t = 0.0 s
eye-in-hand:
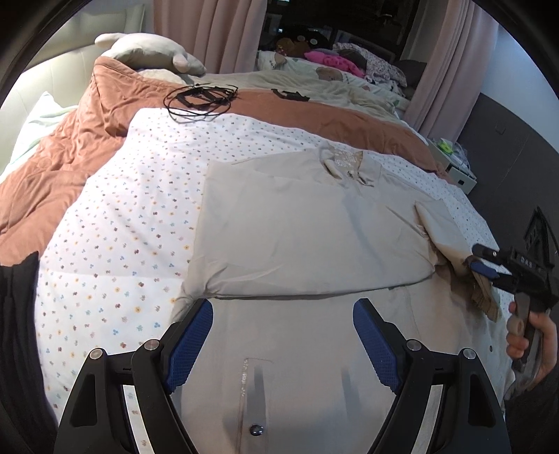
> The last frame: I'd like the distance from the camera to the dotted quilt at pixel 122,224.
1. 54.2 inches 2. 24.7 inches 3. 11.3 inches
3
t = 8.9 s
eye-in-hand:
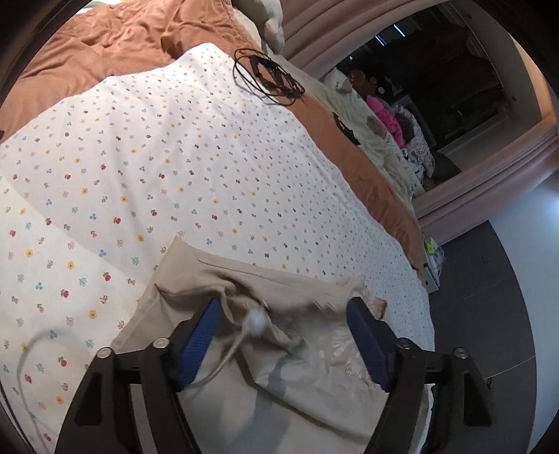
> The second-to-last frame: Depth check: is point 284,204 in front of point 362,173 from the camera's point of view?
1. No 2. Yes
2
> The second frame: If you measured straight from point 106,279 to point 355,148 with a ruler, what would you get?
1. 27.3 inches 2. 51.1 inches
1
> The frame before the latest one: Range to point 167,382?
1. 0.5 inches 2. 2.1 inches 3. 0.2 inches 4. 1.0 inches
2
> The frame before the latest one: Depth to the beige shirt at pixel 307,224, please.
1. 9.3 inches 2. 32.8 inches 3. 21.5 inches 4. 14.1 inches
4
